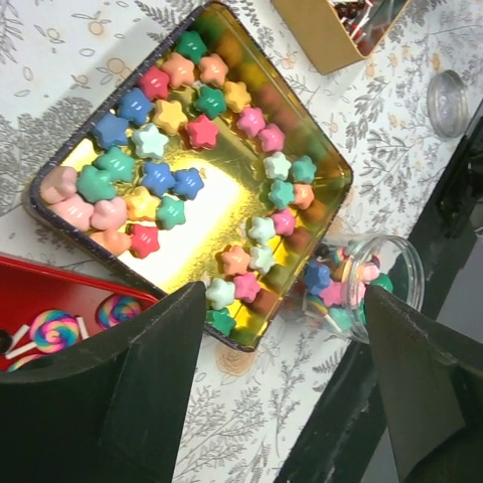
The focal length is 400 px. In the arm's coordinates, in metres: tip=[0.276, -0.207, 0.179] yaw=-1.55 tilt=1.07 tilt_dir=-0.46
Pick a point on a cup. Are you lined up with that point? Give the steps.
Cup: at (352, 287)
Spot straight below the gripper: (137, 273)
Gap right in the image ≈ 0.129 m
Gap up in the image ≈ -0.011 m
Image right, in the arm's axes = (cos(yaw), sin(yaw)) = (cos(-1.55), sin(-1.55)) = (0.021, -1.000)
Image up, in the arm's axes = (-sin(yaw), cos(yaw)) = (1.000, 0.021)
Move = gap right × image right + gap up × image up = 0.129 × (0.021, -1.000) + (-0.011) × (1.000, 0.021) = (-0.008, -0.129) m
Target = tip + move = (0.276, -0.207) + (-0.008, -0.129) = (0.268, -0.336) m
Distance to move = √((-0.008)² + (-0.129)²) = 0.129 m
Lined up (within 0.02 m)? 0.129 ≥ 0.02, so no
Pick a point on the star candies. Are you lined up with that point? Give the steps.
Star candies: at (204, 133)
Spot straight below the gripper: (137, 273)
Gap right in the image ≈ 0.039 m
Gap up in the image ≈ 0.099 m
Image right, in the arm's axes = (cos(yaw), sin(yaw)) = (cos(-1.55), sin(-1.55)) = (0.021, -1.000)
Image up, in the arm's axes = (-sin(yaw), cos(yaw)) = (1.000, 0.021)
Move = gap right × image right + gap up × image up = 0.039 × (0.021, -1.000) + 0.099 × (1.000, 0.021) = (0.100, -0.037) m
Target = tip + move = (0.276, -0.207) + (0.100, -0.037) = (0.376, -0.244) m
Distance to move = √(0.100² + (-0.037)²) = 0.107 m
Lined up (within 0.02 m)? 0.107 ≥ 0.02, so no
